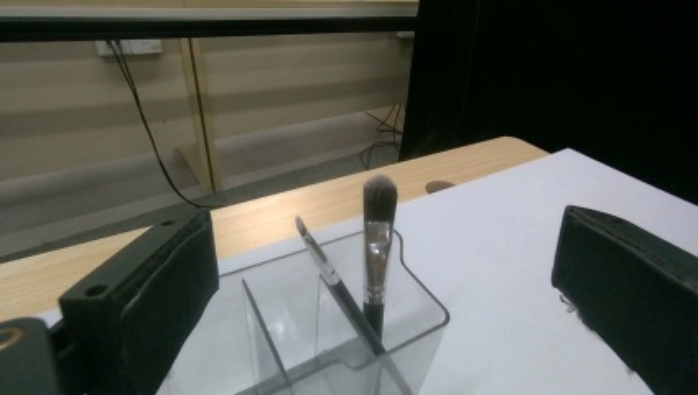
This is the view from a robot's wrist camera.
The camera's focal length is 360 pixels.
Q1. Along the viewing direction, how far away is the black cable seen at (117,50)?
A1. Approximately 1037mm.

